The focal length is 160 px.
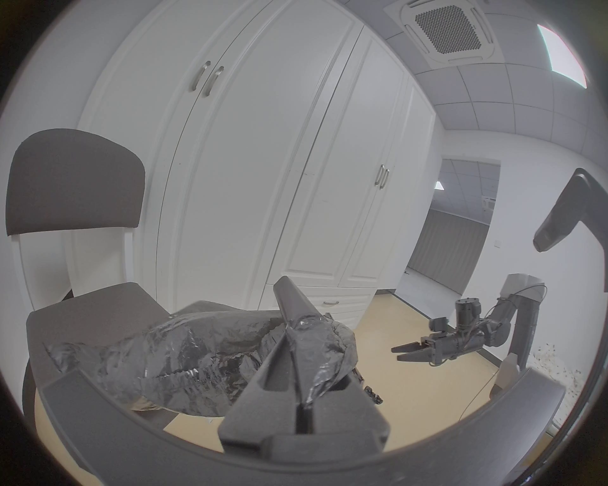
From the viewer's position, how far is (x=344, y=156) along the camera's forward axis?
1.955 feet

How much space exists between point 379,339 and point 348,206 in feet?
3.883

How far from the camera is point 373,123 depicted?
0.597 meters

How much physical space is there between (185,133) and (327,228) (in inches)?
23.63

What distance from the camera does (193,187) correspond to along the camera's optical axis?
1.335ft

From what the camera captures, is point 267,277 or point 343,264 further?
point 343,264

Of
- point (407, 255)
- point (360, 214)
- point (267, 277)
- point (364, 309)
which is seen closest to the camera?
point (267, 277)

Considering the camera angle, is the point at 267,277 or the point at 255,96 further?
the point at 267,277

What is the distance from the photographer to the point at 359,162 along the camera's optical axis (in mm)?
636

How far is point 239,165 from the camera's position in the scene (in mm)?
447

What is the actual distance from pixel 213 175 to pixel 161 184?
0.519ft

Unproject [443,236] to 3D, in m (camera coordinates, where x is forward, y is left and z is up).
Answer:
(4.418, -4.657, 0.231)

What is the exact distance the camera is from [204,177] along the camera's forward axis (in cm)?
41.3

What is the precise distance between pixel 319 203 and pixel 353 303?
2.259 ft

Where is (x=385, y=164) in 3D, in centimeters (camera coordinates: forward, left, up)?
(70.8, -40.2, 39.3)

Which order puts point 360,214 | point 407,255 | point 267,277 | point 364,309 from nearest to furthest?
point 267,277, point 360,214, point 364,309, point 407,255

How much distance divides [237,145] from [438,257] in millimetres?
6189

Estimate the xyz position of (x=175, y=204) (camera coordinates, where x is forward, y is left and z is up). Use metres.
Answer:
(0.398, 0.372, 0.114)

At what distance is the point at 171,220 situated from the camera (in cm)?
40.4

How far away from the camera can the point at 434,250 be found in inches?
180.19

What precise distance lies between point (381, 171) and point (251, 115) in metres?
0.610

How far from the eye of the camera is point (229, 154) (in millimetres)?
423

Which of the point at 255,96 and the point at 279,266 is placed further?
the point at 279,266
